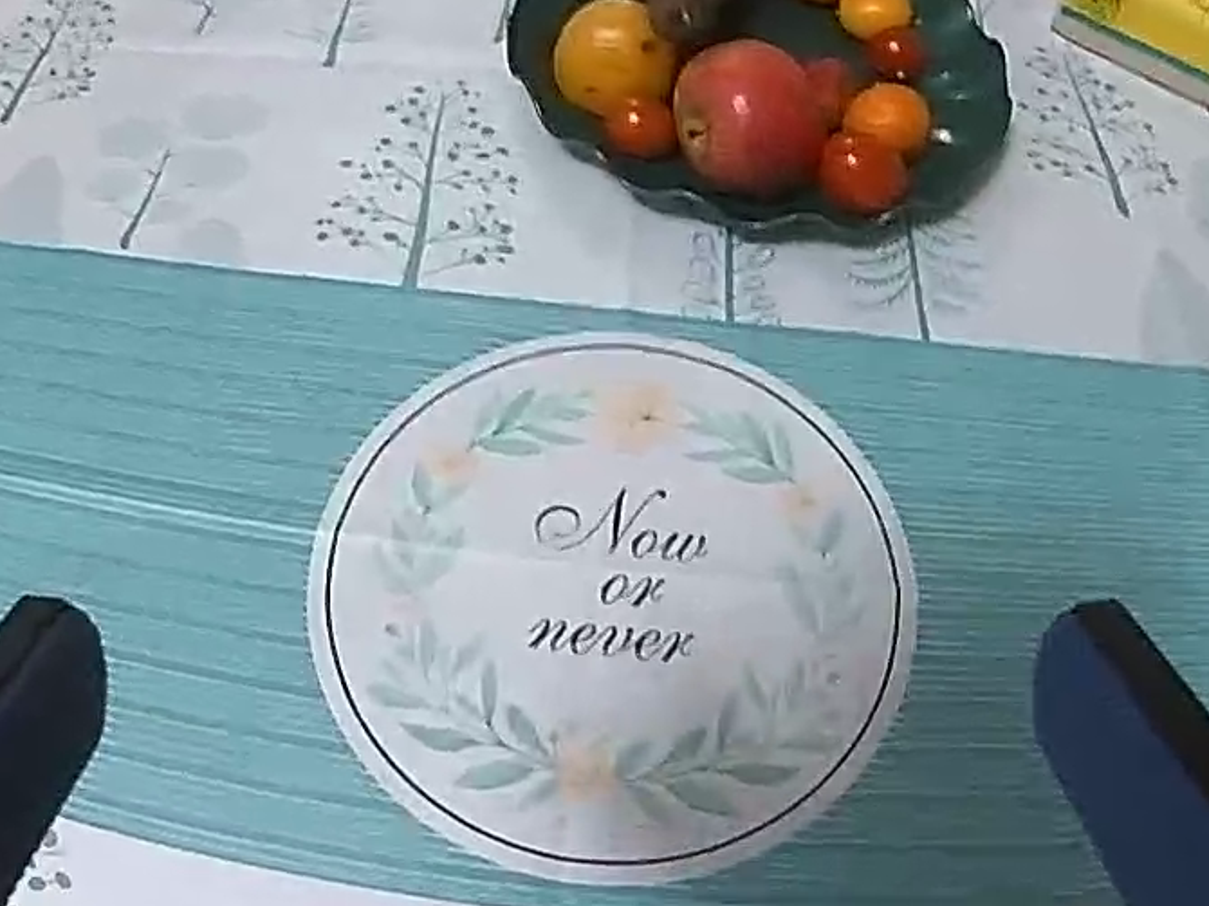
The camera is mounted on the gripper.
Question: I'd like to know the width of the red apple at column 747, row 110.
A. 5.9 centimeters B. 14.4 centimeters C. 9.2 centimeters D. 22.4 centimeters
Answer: A

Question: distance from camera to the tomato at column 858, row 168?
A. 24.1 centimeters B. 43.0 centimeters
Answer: B

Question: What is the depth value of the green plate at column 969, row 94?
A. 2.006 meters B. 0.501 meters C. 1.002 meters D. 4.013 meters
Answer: B

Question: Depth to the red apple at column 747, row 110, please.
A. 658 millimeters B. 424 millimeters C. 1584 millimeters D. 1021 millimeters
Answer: B

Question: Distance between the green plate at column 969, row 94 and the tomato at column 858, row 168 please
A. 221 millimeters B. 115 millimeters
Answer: B

